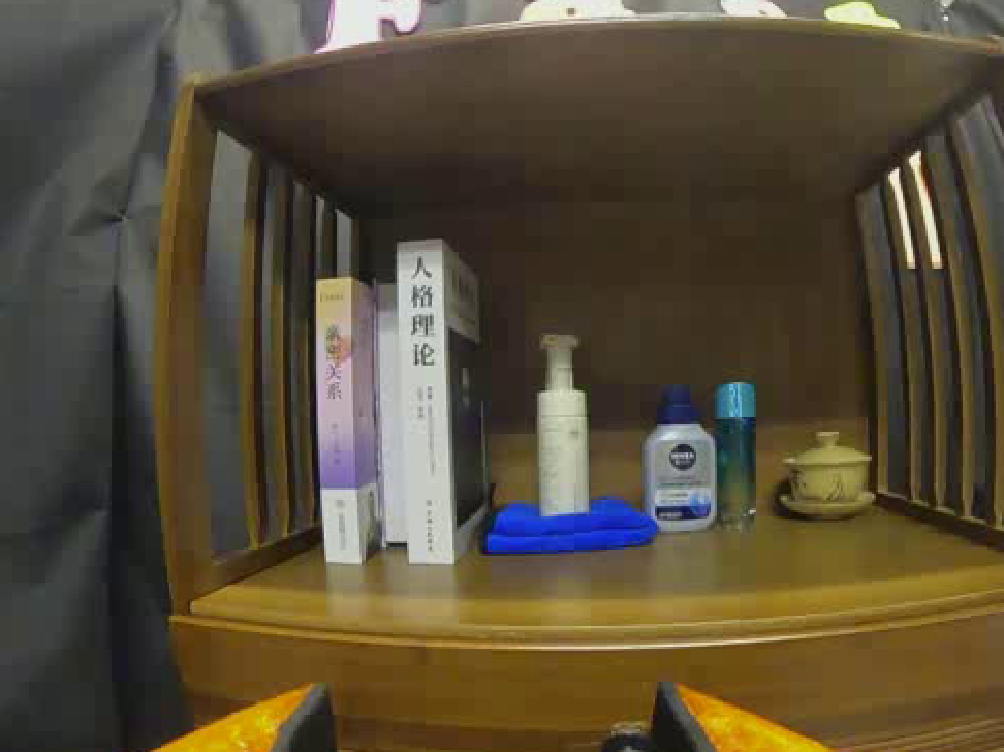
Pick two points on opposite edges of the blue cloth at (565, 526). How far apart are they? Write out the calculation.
Real size ≈ 12.8 cm
Opposite edges: (487, 530), (654, 522)
Size in the image = sqrt((654 - 487)^2 + (530 - 522)^2) = 167 px
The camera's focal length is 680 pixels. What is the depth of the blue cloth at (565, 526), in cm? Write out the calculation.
Distance from the camera = focal length * real size / size in the image = 680 * 12.8 / 167 = 52.1 cm
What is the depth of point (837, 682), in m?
0.293
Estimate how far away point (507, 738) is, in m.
0.318
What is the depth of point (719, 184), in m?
0.602
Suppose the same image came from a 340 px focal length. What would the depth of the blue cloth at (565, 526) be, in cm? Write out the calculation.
Distance from the camera = focal length * real size / size in the image = 340 * 12.8 / 167 = 26.1 cm
